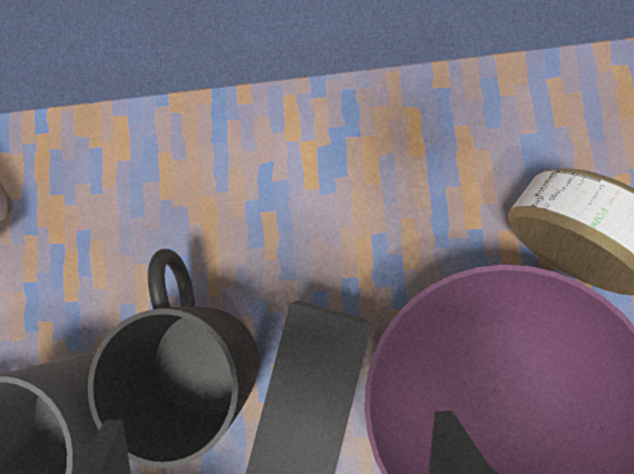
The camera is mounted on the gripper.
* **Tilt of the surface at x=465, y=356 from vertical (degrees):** 90
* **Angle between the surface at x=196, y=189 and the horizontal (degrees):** 0
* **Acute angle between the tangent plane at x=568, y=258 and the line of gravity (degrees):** 0
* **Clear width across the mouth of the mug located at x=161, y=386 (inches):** 3.0
